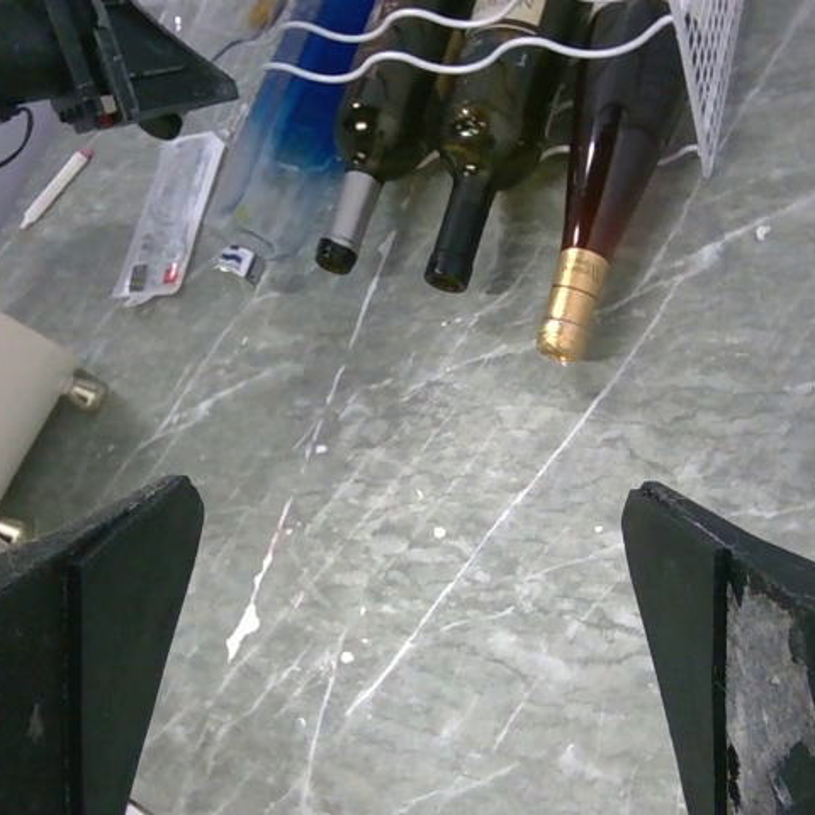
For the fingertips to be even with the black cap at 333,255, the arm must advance 32.3cm.
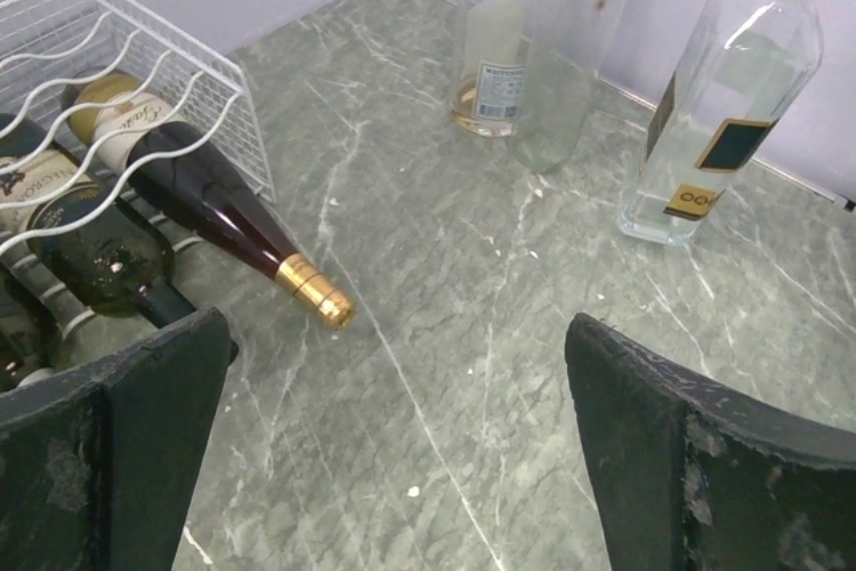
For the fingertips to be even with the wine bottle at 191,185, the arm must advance 25.0cm.
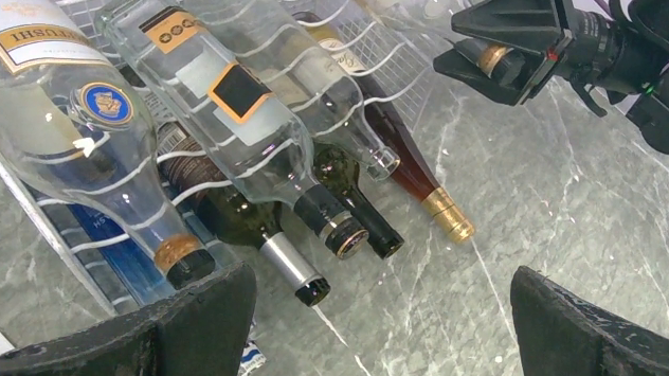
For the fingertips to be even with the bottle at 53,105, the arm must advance 14.2cm.
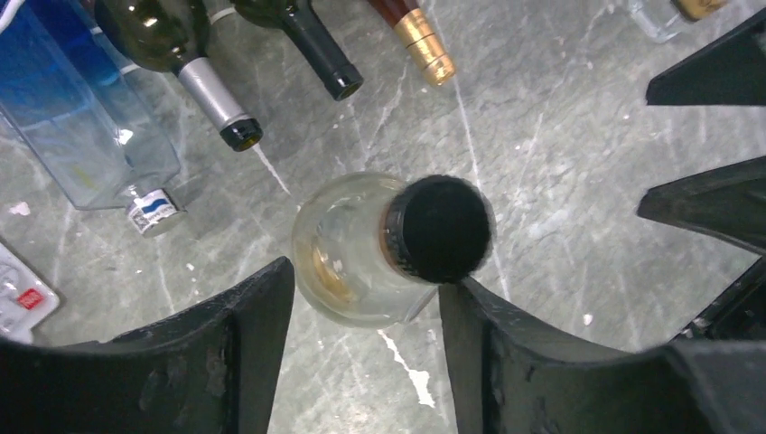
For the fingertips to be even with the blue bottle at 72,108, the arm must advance 13.1cm.
